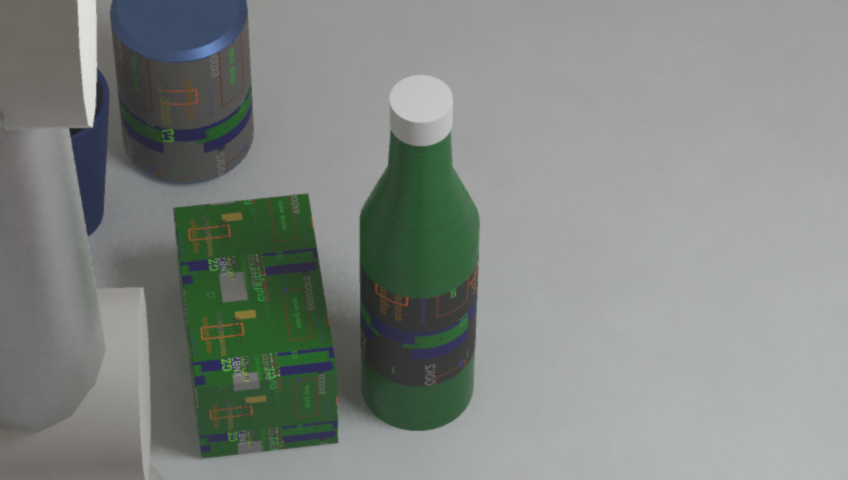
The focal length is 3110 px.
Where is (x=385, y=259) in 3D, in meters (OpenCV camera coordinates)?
(-0.019, 0.010, 1.529)

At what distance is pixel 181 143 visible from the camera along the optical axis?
1705 mm

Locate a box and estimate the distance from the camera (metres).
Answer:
[256,326], 1.595 metres

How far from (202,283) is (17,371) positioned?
266 millimetres

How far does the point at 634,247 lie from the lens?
5.618ft

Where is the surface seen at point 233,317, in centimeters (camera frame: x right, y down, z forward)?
(-9.8, 4.0, 159.9)

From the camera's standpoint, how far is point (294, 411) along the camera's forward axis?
62.99 inches

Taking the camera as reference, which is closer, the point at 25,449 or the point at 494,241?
the point at 25,449

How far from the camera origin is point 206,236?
1.63 metres

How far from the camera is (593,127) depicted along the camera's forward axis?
69.53 inches

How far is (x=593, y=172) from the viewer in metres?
1.75

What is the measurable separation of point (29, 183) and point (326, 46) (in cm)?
59.9

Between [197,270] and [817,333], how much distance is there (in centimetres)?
33.7

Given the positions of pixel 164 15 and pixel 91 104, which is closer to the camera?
pixel 91 104

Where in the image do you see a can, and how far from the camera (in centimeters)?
(183,86), 166.8 centimeters

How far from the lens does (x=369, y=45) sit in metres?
1.80

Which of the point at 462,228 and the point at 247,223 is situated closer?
the point at 462,228

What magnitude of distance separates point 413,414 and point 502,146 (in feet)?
0.67

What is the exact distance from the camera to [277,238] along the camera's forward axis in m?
1.63
